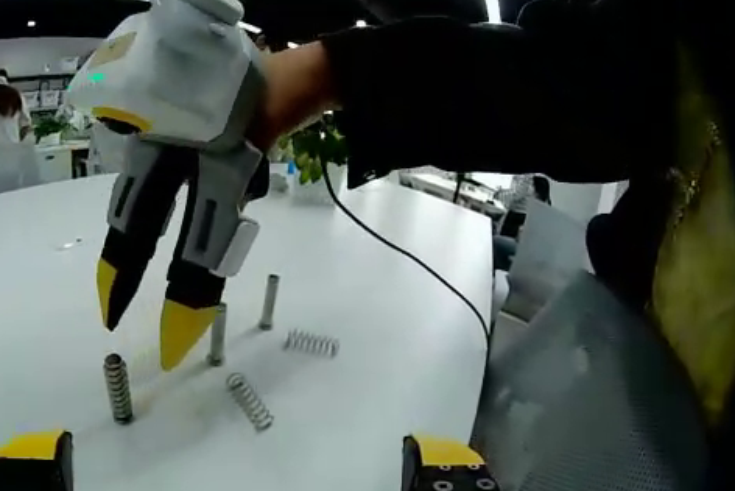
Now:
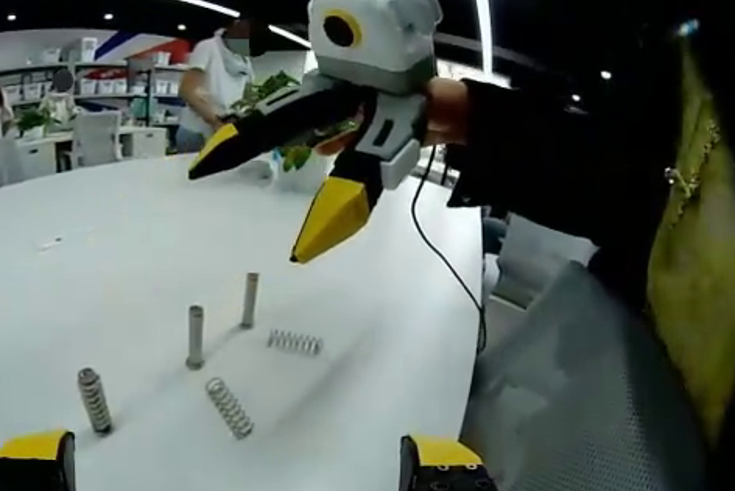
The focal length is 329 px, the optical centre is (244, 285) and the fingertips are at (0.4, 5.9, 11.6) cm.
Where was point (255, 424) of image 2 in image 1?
[274, 418]
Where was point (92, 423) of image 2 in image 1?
[113, 411]
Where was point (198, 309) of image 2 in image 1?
[222, 305]
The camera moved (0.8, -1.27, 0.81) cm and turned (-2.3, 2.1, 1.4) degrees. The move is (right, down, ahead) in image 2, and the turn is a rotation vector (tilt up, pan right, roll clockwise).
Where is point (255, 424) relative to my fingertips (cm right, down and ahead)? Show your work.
In image 1: (274, 418)
Lens distortion: small
Without the rotation = (274, 418) rotated by (2.3, -2.1, -1.4) degrees = (265, 402)
Shift in y = 402 - 424 = -22 px
Pixels from centre = 402 - 285 = 117 px
Depth = (focal length · move down - pixels from centre · move ahead) / shift = (329 · (-1.27) - 117 · 0.81) / (-22) = (-417.83 - 94.77) / (-22) = -512.6 / (-22) = 23.3 cm
Right of the camera ≈ 0.8 cm
Down from the camera ≈ 10.5 cm
Offset = (right, down, depth) - fingertips = (0.8, 10.5, 23.3) - (0.4, 5.9, 11.6) = (0.4, 4.6, 11.7) cm
If I closed now, would that point be between the fingertips? no
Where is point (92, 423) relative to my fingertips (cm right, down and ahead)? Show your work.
In image 1: (113, 411)
Lens distortion: too large to triangulate
Estimated depth ≈ 19.8 cm
Right of the camera ≈ -10.6 cm
Down from the camera ≈ 9.6 cm
Offset = (right, down, depth) - fingertips = (-10.6, 9.6, 19.8) - (0.4, 5.9, 11.6) = (-11.0, 3.7, 8.2) cm
If I closed now, would that point be between the fingertips? no
